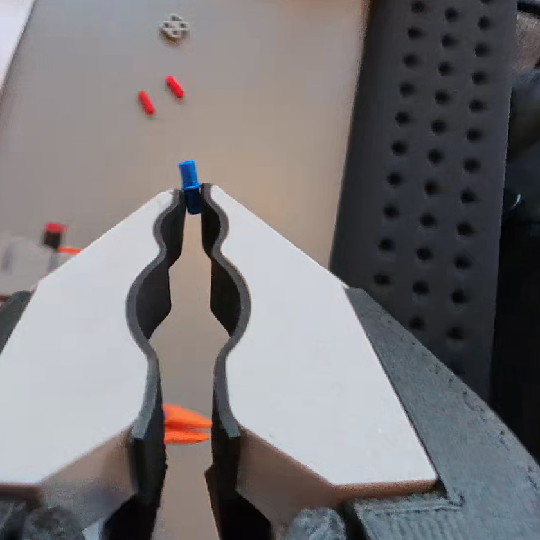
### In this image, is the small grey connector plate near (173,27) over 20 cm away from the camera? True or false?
True

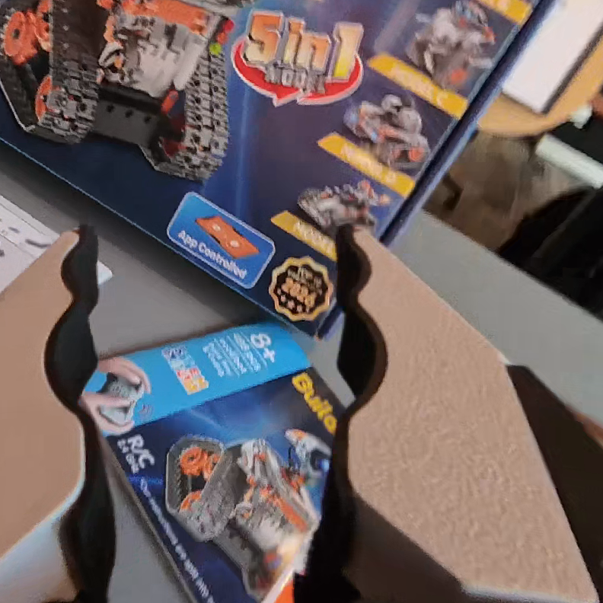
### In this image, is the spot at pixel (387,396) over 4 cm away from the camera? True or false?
True

